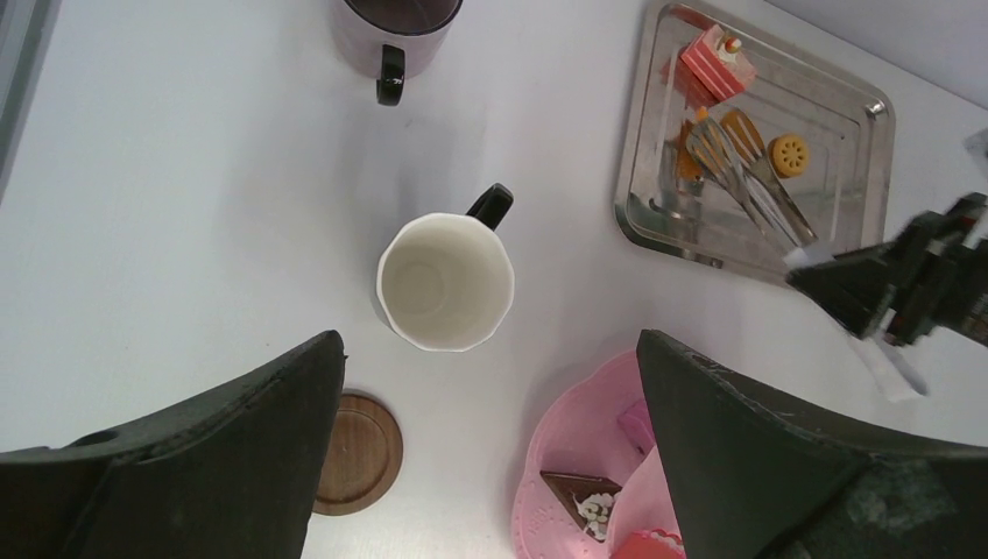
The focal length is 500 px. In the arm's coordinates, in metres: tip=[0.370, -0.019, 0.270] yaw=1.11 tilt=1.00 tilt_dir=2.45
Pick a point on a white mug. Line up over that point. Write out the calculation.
White mug: at (444, 267)
Going straight down, the gripper lands at: (411, 331)
Gap right in the image ≈ 0.039 m
Gap up in the image ≈ 0.047 m
Image right, in the arm's axes = (cos(yaw), sin(yaw)) = (cos(1.11), sin(1.11)) = (0.445, 0.896)
Image up, in the arm's axes = (-sin(yaw), cos(yaw)) = (-0.896, 0.445)
Move = gap right × image right + gap up × image up = 0.039 × (0.445, 0.896) + 0.047 × (-0.896, 0.445) = (-0.025, 0.056) m
Target = tip + move = (0.370, -0.019) + (-0.025, 0.056) = (0.345, 0.037) m
Distance to move = √((-0.025)² + 0.056²) = 0.061 m
Lined up already (within 0.02 m)? 0.061 ≥ 0.02, so no
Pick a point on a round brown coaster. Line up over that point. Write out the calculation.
Round brown coaster: at (361, 465)
Going straight down, the gripper lands at: (411, 331)
Gap right in the image ≈ -0.020 m
Gap up in the image ≈ -0.104 m
Image right, in the arm's axes = (cos(yaw), sin(yaw)) = (cos(1.11), sin(1.11)) = (0.445, 0.896)
Image up, in the arm's axes = (-sin(yaw), cos(yaw)) = (-0.896, 0.445)
Move = gap right × image right + gap up × image up = -0.020 × (0.445, 0.896) + (-0.104) × (-0.896, 0.445) = (0.084, -0.064) m
Target = tip + move = (0.370, -0.019) + (0.084, -0.064) = (0.454, -0.083) m
Distance to move = √(0.084² + (-0.064)²) = 0.106 m
Lined up already (within 0.02 m)? 0.106 ≥ 0.02, so no
